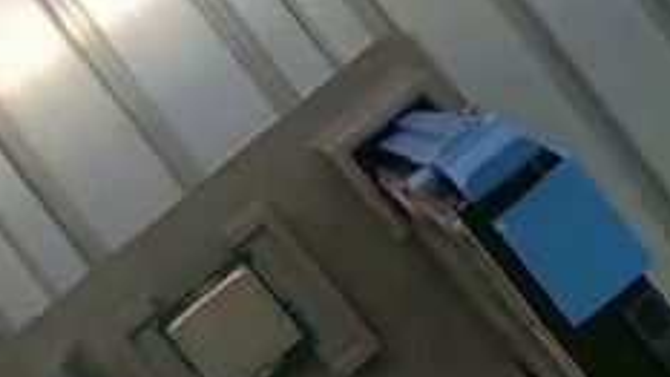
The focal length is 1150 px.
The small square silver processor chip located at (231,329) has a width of 1.3 in.
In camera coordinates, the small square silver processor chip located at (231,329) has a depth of 13.9 in.
